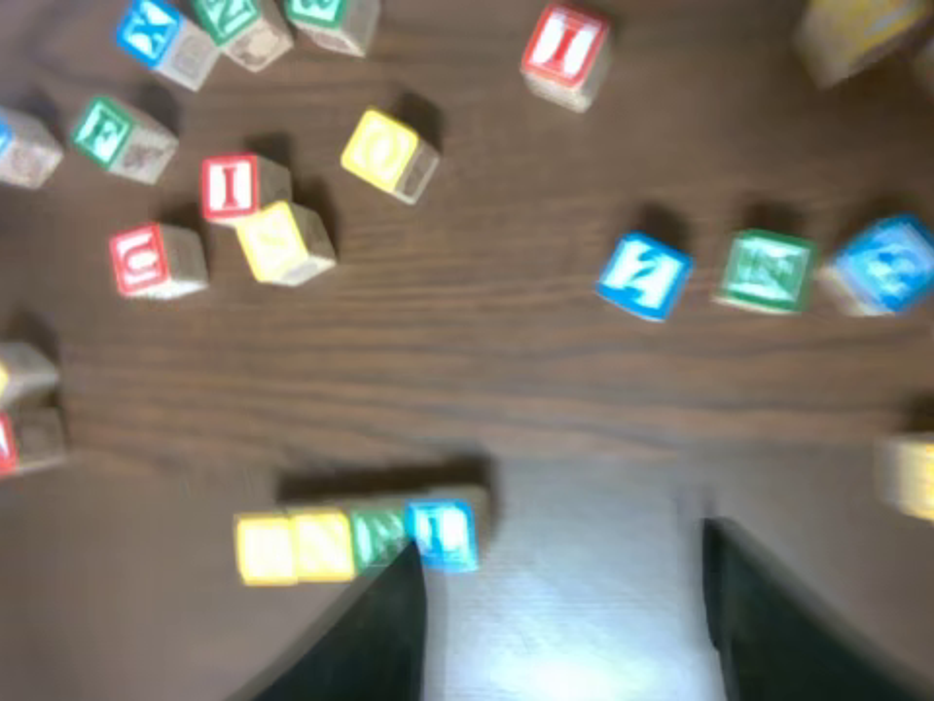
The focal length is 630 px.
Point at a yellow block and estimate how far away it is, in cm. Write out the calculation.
Pixel: (265, 528)
Edges: (266, 515), (266, 585)
Size in the image = 585 - 515 = 70 px
True size ≈ 3.5 cm
Depth = focal length · true size / size in the image = 630 · 3.5 / 70 = 31.5 cm
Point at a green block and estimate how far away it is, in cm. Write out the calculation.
Pixel: (767, 279)
Edges: (729, 263), (808, 281)
Size in the image = √((808 - 729)² + (281 - 263)²) = 81 px
True size ≈ 3.3 cm
Depth = focal length · true size / size in the image = 630 · 3.3 / 81 = 25.7 cm
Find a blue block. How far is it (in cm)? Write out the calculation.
Pixel: (645, 273)
Edges: (611, 260), (680, 294)
Size in the image = √((680 - 611)² + (294 - 260)²) = 77 px
True size ≈ 3.3 cm
Depth = focal length · true size / size in the image = 630 · 3.3 / 77 = 27.0 cm
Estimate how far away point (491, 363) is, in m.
0.316
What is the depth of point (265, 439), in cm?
34.0
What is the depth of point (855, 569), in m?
0.286
